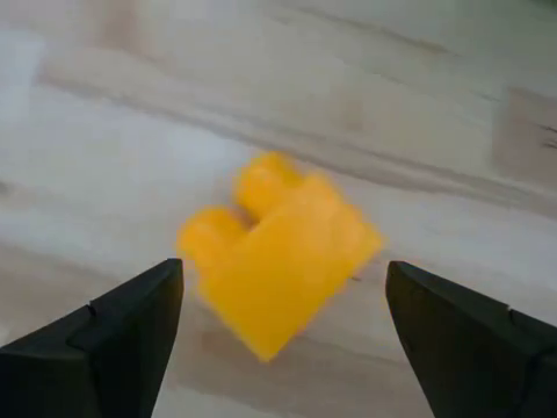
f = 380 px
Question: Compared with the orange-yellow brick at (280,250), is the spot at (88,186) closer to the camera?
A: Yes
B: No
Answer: B: No

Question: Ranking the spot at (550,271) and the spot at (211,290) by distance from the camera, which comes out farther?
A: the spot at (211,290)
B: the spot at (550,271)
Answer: B: the spot at (550,271)

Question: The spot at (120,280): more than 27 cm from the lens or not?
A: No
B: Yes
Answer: A: No

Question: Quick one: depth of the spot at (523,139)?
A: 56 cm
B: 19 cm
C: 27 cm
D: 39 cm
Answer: B: 19 cm

